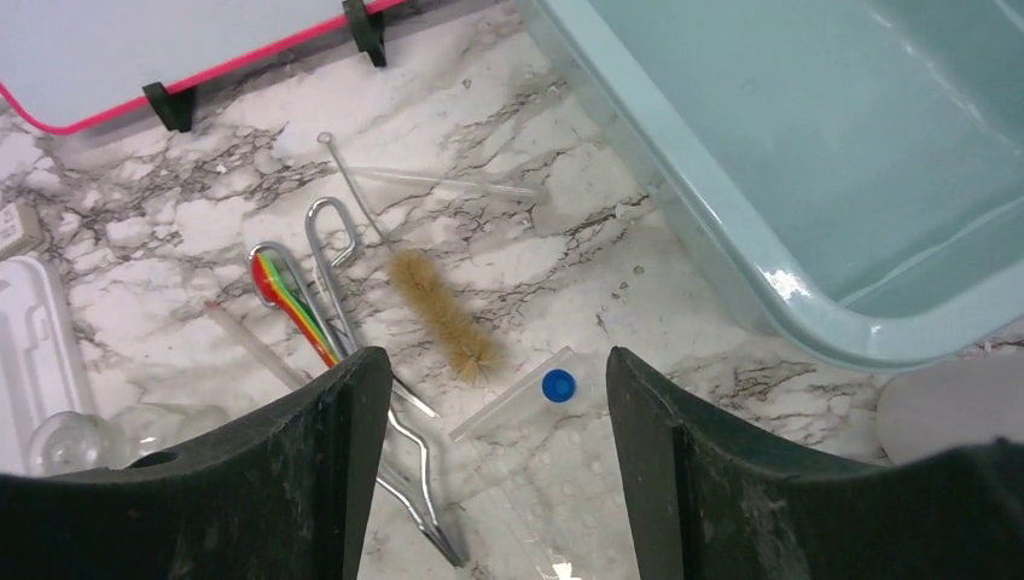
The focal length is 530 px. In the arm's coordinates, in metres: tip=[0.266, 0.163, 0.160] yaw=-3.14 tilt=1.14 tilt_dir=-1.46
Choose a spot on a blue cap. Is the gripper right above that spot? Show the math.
Blue cap: pixel (559, 381)
Where the gripper would land: (537, 378)
Error right in the picture ≈ 0.008 m
Error up in the picture ≈ -0.002 m
Picture right, in the arm's axes = (cos(yaw), sin(yaw)) = (cos(-3.14), sin(-3.14)) = (-1.000, -0.002)
Picture up, in the arm's axes = (-sin(yaw), cos(yaw)) = (0.002, -1.000)
Move = error right × picture right + error up × picture up = 0.008 × (-1.000, -0.002) + (-0.002) × (0.002, -1.000) = (-0.008, 0.002) m
Goal = tip + move = (0.266, 0.163) + (-0.008, 0.002) = (0.258, 0.165) m
Length of the move = √((-0.008)² + 0.002²) = 0.008 m
Lined up (within 0.02 m)? 0.008 < 0.02, so yes
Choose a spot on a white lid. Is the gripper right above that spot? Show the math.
White lid: pixel (44, 387)
Where the gripper would land: (537, 378)
Error right in the picture ≈ -0.349 m
Error up in the picture ≈ 0.009 m
Picture right, in the arm's axes = (cos(yaw), sin(yaw)) = (cos(-3.14), sin(-3.14)) = (-1.000, -0.002)
Picture up, in the arm's axes = (-sin(yaw), cos(yaw)) = (0.002, -1.000)
Move = error right × picture right + error up × picture up = -0.349 × (-1.000, -0.002) + 0.009 × (0.002, -1.000) = (0.349, -0.008) m
Goal = tip + move = (0.266, 0.163) + (0.349, -0.008) = (0.615, 0.155) m
Length of the move = √(0.349² + (-0.008)²) = 0.349 m
Lined up (within 0.02 m)? 0.349 ≥ 0.02, so no
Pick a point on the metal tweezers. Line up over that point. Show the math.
Metal tweezers: pixel (343, 341)
Where the gripper would land: (537, 378)
Error right in the picture ≈ -0.136 m
Error up in the picture ≈ 0.033 m
Picture right, in the arm's axes = (cos(yaw), sin(yaw)) = (cos(-3.14), sin(-3.14)) = (-1.000, -0.002)
Picture up, in the arm's axes = (-sin(yaw), cos(yaw)) = (0.002, -1.000)
Move = error right × picture right + error up × picture up = -0.136 × (-1.000, -0.002) + 0.033 × (0.002, -1.000) = (0.136, -0.033) m
Goal = tip + move = (0.266, 0.163) + (0.136, -0.033) = (0.402, 0.130) m
Length of the move = √(0.136² + (-0.033)²) = 0.140 m
Lined up already (within 0.02 m)? 0.140 ≥ 0.02, so no
